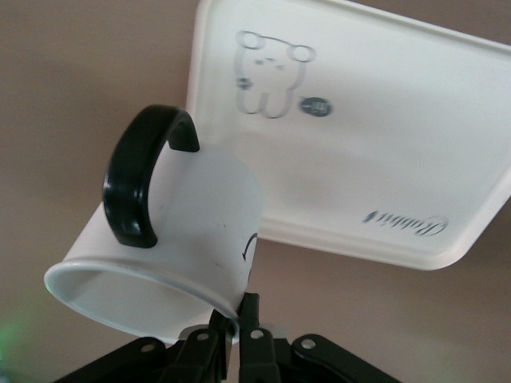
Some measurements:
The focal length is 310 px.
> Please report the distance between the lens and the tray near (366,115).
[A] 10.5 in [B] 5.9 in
A
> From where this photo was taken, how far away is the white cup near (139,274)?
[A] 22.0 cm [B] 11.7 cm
B
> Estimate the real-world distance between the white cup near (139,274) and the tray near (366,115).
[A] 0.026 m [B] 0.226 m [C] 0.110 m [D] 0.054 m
B
